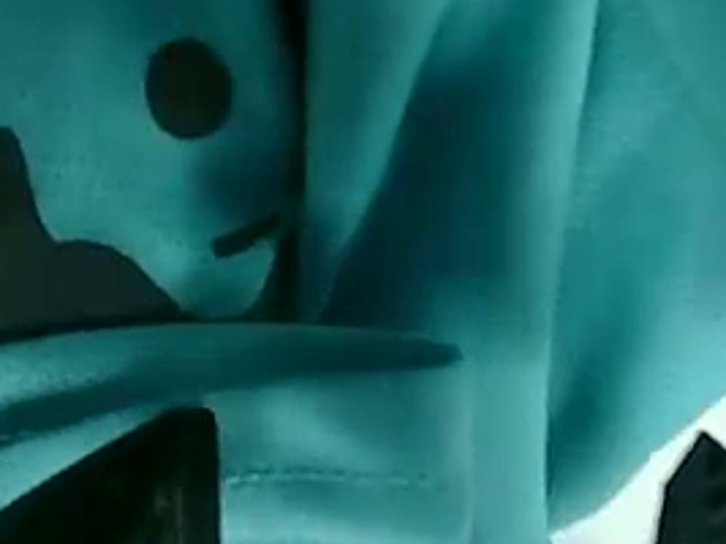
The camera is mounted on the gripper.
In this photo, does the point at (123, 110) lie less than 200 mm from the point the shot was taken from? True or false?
true
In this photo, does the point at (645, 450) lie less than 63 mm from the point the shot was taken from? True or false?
false
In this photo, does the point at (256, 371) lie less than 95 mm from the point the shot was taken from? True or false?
false
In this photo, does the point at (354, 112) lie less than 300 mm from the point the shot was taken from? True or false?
true
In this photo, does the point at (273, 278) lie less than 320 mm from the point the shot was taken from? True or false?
true
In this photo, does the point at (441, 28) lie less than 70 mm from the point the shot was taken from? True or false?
false
